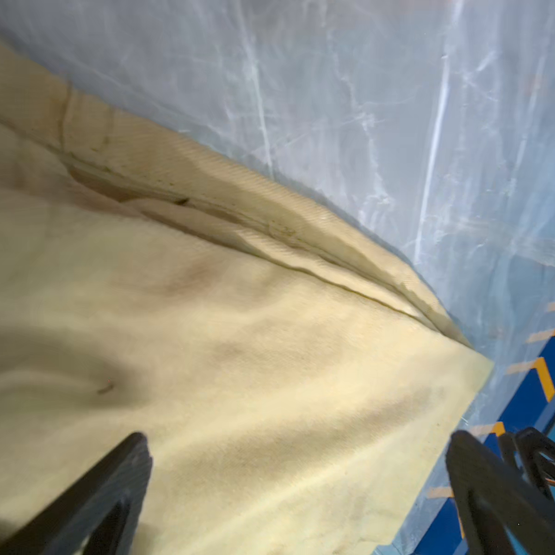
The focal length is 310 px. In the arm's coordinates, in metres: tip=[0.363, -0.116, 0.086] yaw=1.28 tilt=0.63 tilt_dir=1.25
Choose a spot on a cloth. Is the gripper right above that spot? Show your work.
Cloth: at (105, 287)
Going straight down, the gripper lands at: (212, 326)
Gap right in the image ≈ -0.035 m
Gap up in the image ≈ 0.034 m
Image right, in the arm's axes = (cos(yaw), sin(yaw)) = (cos(1.28), sin(1.28)) = (0.287, 0.958)
Image up, in the arm's axes = (-sin(yaw), cos(yaw)) = (-0.958, 0.287)
Move = gap right · image right + gap up · image up = -0.035 · (0.287, 0.958) + 0.034 · (-0.958, 0.287) = (-0.043, -0.024) m
Target = tip + move = (0.363, -0.116) + (-0.043, -0.024) = (0.320, -0.140) m
Length of the move = √((-0.043)² + (-0.024)²) = 0.049 m
Lined up (within 0.02 m)? 0.049 ≥ 0.02, so no
